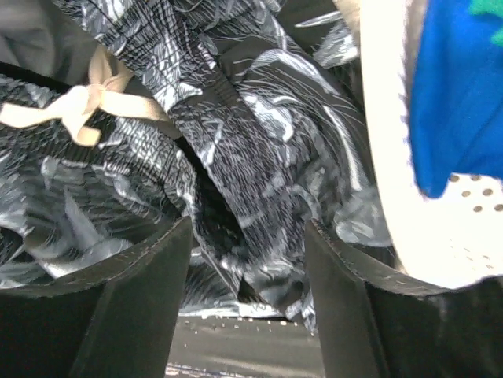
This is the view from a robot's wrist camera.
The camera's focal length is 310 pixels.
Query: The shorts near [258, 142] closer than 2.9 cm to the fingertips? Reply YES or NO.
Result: NO.
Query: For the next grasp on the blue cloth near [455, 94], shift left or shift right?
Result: right
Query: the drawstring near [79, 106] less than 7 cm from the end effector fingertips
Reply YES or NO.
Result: NO.
